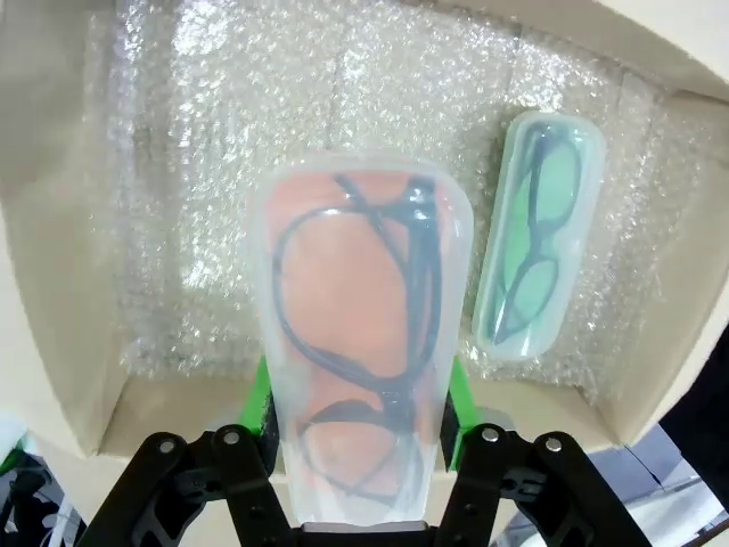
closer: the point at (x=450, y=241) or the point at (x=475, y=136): point at (x=450, y=241)
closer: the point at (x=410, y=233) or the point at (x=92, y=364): point at (x=410, y=233)
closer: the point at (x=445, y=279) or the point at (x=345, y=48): point at (x=445, y=279)
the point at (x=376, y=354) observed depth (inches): 4.5
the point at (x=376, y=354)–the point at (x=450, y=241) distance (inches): 1.5
